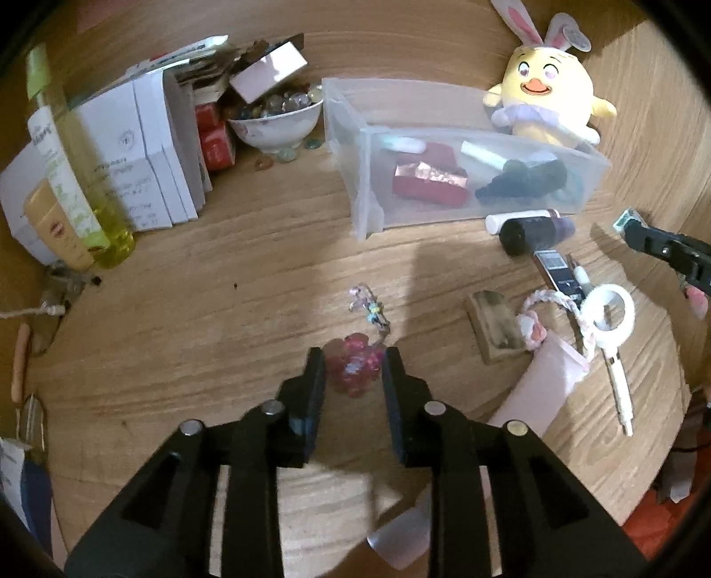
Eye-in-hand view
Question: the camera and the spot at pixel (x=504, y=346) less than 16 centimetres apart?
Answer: yep

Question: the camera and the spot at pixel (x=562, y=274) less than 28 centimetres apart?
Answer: yep

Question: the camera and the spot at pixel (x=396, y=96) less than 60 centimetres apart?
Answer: yep

